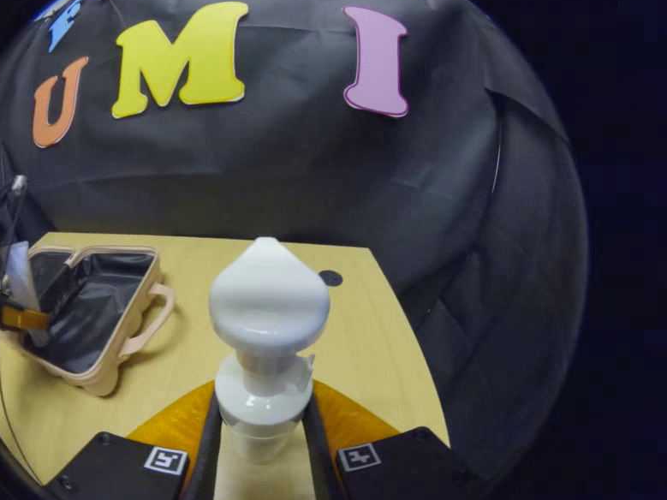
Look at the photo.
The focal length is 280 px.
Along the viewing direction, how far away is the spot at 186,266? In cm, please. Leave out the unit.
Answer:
55.2
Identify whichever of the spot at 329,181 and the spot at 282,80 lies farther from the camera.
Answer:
spot at 329,181
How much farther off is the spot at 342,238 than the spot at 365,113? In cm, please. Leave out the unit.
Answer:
18.1
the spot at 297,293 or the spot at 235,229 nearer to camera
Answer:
spot at 297,293
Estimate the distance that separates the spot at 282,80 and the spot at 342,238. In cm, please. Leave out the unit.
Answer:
46.6
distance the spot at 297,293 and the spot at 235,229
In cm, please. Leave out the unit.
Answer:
65.3
